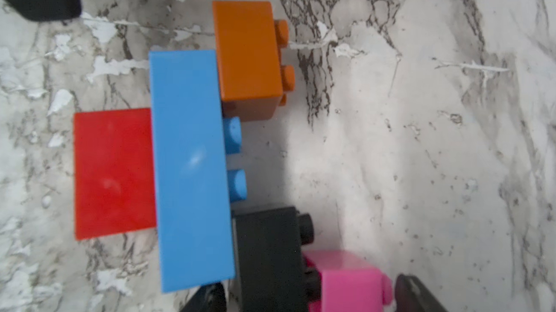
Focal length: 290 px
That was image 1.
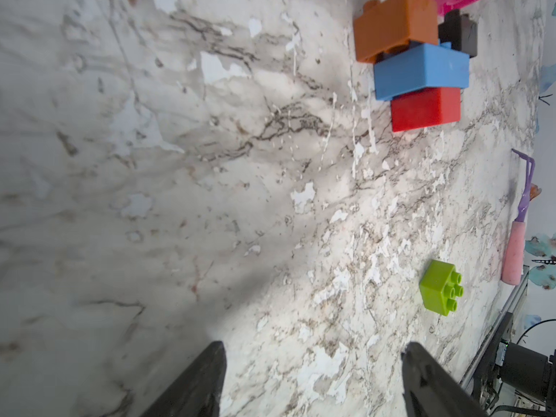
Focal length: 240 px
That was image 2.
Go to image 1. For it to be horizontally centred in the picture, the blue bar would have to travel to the right.
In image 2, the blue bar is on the right.
